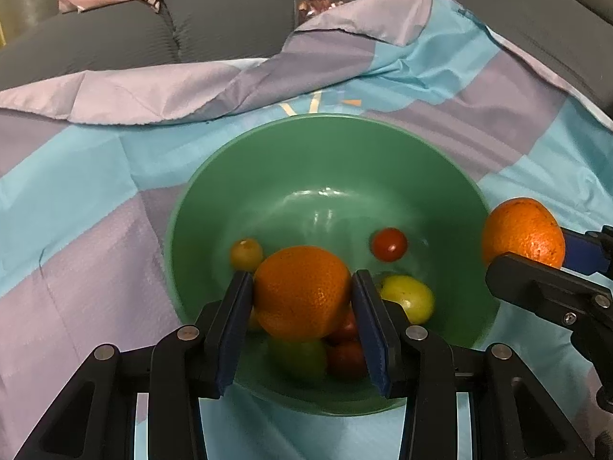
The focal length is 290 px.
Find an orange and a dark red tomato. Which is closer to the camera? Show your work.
Orange: at (301, 287), depth ≈ 11.0 cm
Dark red tomato: at (389, 244), depth ≈ 21.8 cm
Comparison: 11.0 < 21.8
Closer to the camera: orange
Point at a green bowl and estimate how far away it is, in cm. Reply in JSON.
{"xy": [325, 181], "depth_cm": 25.4}
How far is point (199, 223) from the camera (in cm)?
18.7
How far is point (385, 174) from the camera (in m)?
0.242
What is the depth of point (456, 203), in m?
0.196
